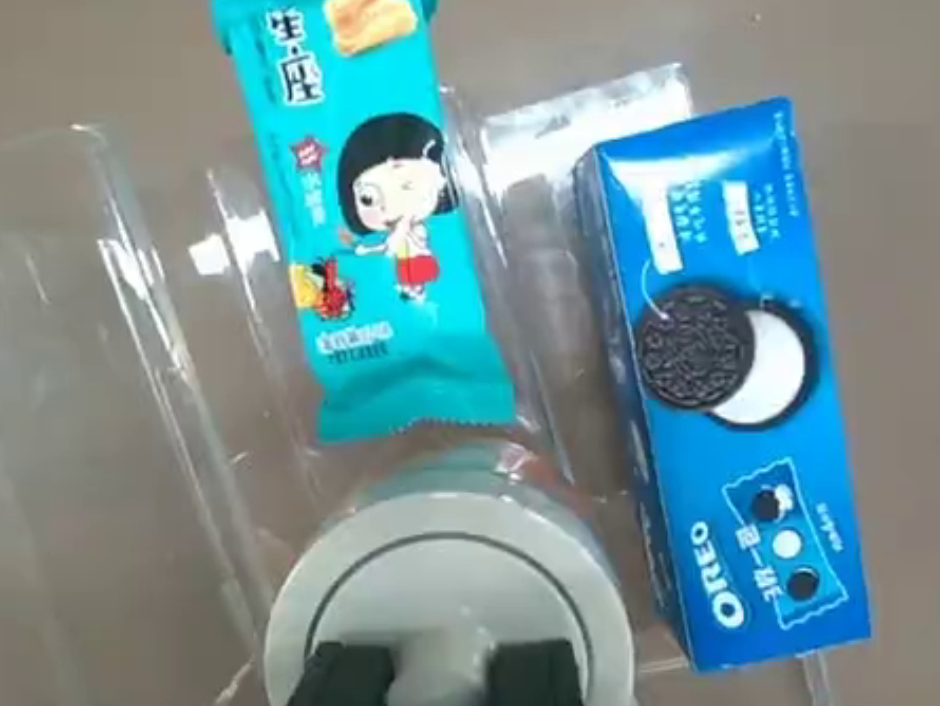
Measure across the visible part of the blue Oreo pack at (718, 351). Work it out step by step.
True span ~ 17.3 cm
Edges: (679, 123), (772, 658)
Span in the image = sqrt((772 - 679)**2 + (658 - 123)**2) = 543 px
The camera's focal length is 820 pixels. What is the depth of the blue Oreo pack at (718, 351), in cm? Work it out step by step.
Distance from the camera = focal length * true span / span in the image = 820 * 17.3 / 543 = 26.1 cm
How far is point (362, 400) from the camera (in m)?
0.217
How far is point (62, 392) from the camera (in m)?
0.334
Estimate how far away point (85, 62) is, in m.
0.313
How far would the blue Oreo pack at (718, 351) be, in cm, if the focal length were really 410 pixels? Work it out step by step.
Distance from the camera = focal length * true span / span in the image = 410 * 17.3 / 543 = 13.1 cm
